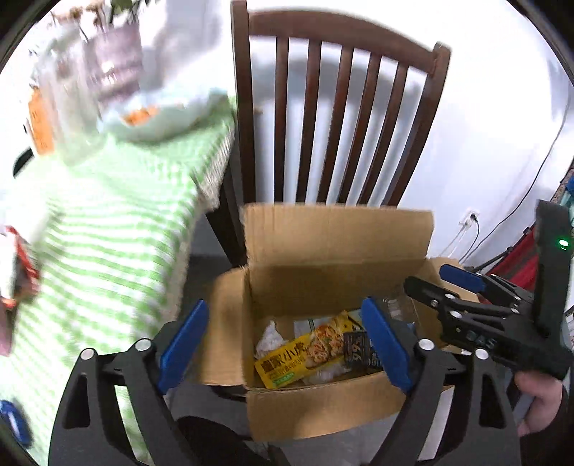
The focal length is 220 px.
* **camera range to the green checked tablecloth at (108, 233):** 15.4 centimeters
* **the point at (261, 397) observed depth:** 17.7 centimeters
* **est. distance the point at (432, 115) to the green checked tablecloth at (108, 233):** 52.2 centimeters
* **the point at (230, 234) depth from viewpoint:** 63.8 centimeters
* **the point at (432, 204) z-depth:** 65.3 centimeters
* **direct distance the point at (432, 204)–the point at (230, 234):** 69.9 centimeters
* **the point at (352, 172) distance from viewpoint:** 42.1 centimeters
